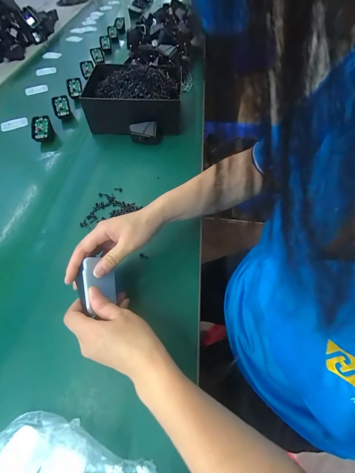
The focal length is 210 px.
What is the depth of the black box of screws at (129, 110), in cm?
56.7
